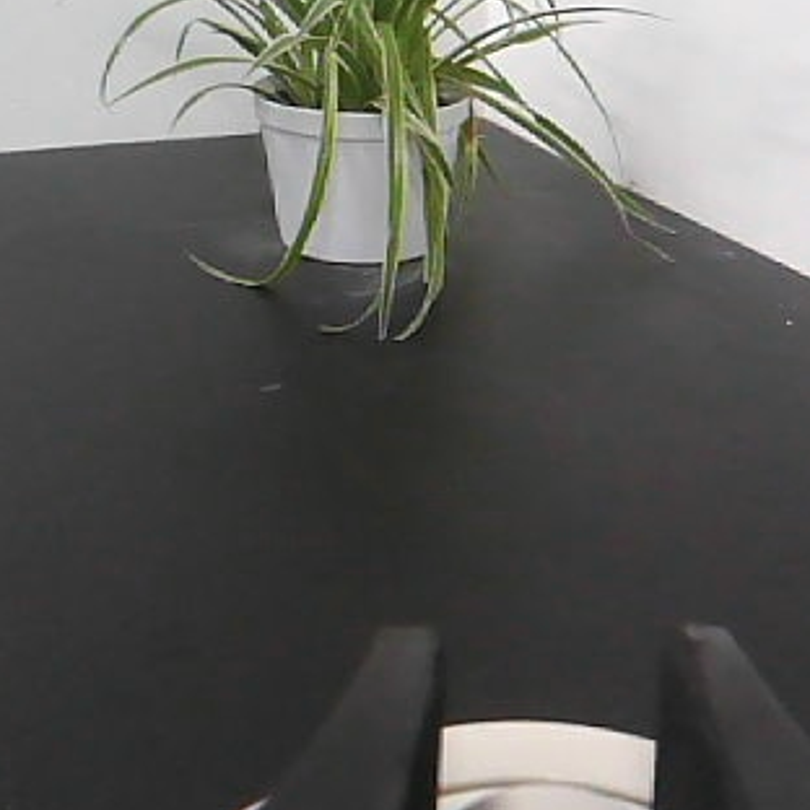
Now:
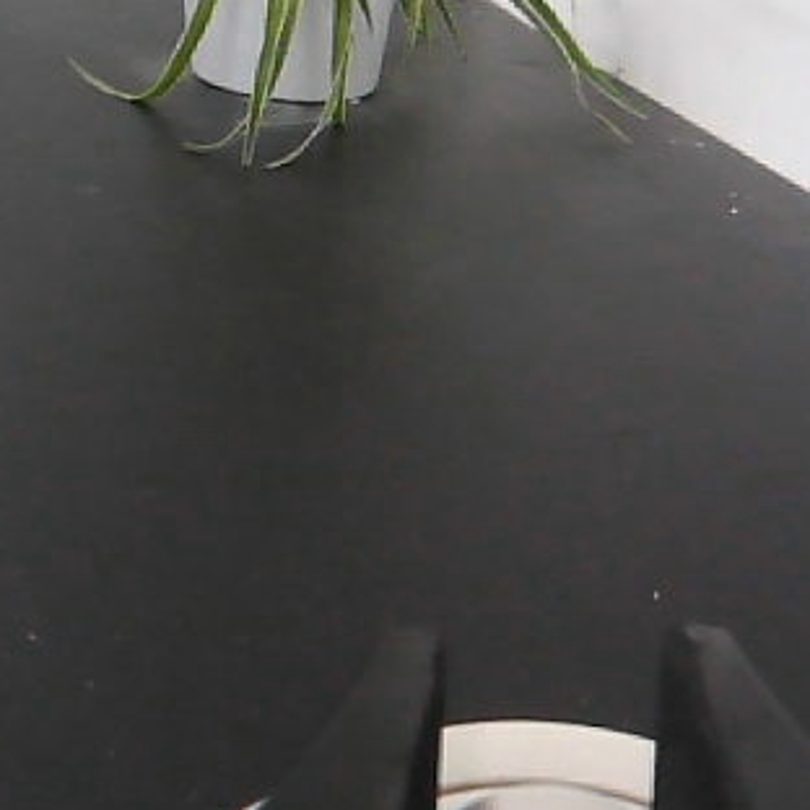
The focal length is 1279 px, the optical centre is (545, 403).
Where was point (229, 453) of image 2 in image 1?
[500, 622]
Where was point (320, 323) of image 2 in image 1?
[509, 488]
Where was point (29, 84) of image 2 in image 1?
[158, 281]
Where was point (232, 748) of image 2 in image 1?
out of view
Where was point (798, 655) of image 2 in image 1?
out of view
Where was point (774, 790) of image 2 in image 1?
on the gripper
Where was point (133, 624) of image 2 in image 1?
hidden
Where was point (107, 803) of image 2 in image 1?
out of view
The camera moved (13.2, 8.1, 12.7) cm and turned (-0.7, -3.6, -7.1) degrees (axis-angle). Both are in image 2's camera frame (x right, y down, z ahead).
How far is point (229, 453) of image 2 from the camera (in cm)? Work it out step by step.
In image 1: (500, 622)
Lens distortion: small
Corrected for the turn = (500, 622) rotated by (0.7, 3.6, 7.1) degrees = (555, 604)
Parallax in x = 555 - 229 = 326 px
Pixels from centre = 555 - 545 = 10 px
Depth = (focal length * move right - pixels from centre * move ahead) / parallax = (1279 * 13.2 - 10 * 12.7) / 326 = (16882.8 - 127) / 326 = 16755.8 / 326 = 51.4 cm
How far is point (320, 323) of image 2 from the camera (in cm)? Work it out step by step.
In image 1: (509, 488)
Lens distortion: small
Corrected for the turn = (509, 488) rotated by (0.7, 3.6, 7.1) degrees = (580, 472)
Parallax in x = 580 - 320 = 260 px
Pixels from centre = 580 - 545 = 35 px
Depth = (focal length * move right - pixels from centre * move ahead) / parallax = (1279 * 13.2 - 35 * 12.7) / 260 = (16882.8 - 444.5) / 260 = 16438.3 / 260 = 63.2 cm
